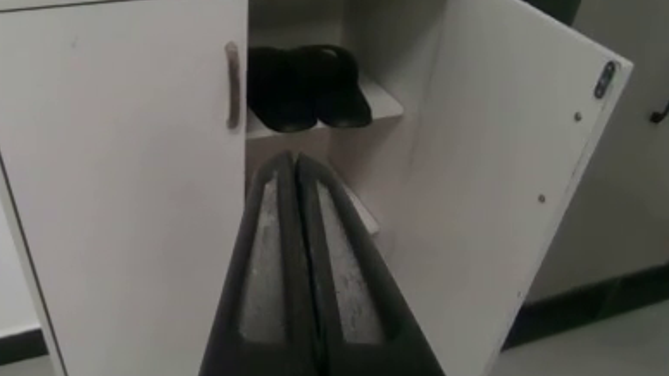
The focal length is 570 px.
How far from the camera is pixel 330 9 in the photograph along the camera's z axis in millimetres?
908

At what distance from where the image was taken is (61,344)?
2.177 feet

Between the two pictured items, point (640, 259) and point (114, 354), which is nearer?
point (114, 354)

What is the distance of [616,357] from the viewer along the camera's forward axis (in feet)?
4.36

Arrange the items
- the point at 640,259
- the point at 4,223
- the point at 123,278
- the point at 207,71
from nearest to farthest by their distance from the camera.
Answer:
the point at 207,71
the point at 123,278
the point at 4,223
the point at 640,259

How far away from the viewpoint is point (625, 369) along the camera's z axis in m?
1.31

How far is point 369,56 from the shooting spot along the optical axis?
33.88 inches

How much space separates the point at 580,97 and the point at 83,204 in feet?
1.63

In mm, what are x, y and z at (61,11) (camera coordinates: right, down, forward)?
(-232, -151, 453)

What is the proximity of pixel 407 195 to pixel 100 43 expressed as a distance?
1.609 feet

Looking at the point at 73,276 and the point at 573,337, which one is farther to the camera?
the point at 573,337

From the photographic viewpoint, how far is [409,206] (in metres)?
0.84

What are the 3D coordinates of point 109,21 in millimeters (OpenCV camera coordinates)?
(-198, -147, 477)

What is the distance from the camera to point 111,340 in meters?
0.71

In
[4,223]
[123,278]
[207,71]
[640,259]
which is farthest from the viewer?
[640,259]

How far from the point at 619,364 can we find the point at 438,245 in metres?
0.77

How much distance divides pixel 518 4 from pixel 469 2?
0.07m

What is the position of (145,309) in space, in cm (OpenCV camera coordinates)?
(-24.4, 15.7, 70.4)

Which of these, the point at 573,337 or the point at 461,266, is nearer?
the point at 461,266

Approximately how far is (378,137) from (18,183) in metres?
0.53

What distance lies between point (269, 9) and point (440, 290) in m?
0.48

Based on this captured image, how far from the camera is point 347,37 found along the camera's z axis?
3.014 ft

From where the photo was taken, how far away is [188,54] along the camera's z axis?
529 mm
